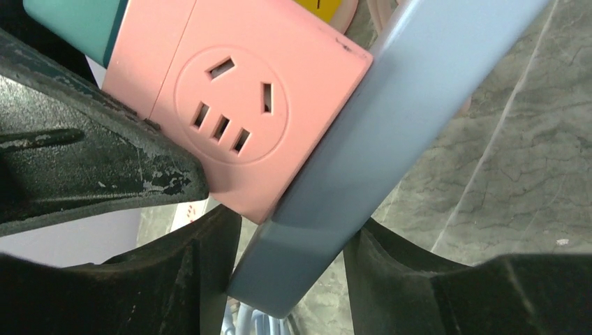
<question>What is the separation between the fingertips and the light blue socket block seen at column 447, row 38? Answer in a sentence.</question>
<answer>The straight-line distance between the gripper tips and the light blue socket block seen at column 447, row 38 is 3.9 inches.</answer>
